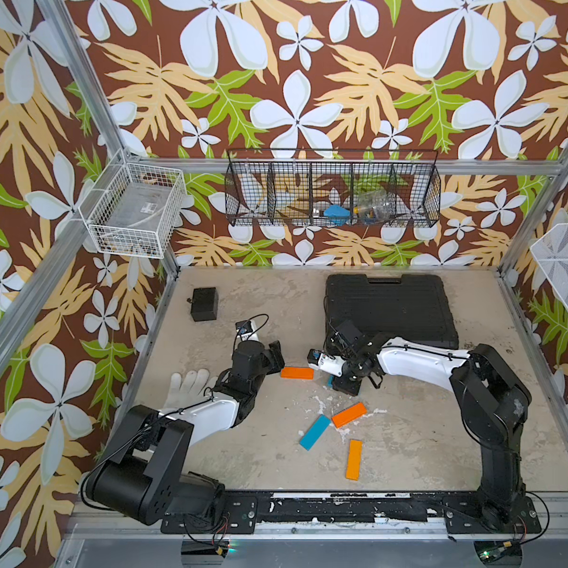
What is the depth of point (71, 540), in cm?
72.5
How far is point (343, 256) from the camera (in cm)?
124.0
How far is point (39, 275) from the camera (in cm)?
65.1
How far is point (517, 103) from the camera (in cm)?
84.8
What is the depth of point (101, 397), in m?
0.86
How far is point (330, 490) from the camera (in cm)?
80.2
